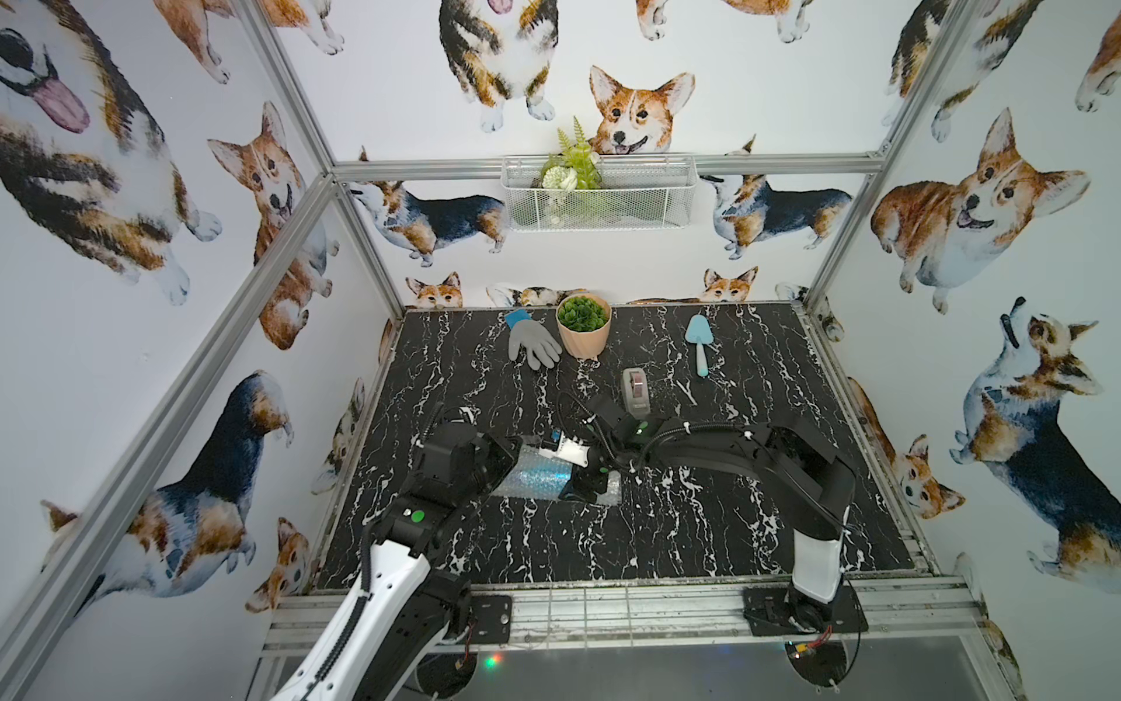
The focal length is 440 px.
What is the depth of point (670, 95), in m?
0.864
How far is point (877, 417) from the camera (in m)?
1.026
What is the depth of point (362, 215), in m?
1.041
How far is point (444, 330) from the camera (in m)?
1.203
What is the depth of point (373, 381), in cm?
114.6
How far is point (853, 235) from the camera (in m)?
1.070
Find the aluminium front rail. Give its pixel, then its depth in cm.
(939, 609), 77.2 cm
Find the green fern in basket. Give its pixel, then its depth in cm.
(574, 166), 83.8 cm
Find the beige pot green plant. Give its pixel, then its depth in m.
(584, 322), 1.047 m
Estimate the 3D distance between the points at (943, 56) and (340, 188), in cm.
120.7
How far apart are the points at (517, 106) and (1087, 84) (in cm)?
87.5
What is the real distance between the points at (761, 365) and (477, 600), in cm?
82.3
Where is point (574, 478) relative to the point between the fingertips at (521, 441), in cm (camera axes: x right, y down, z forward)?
9.6, 6.3, -1.3
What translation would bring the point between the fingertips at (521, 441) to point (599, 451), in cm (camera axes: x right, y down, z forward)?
13.9, 1.5, -1.5
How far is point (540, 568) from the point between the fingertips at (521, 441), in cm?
24.5
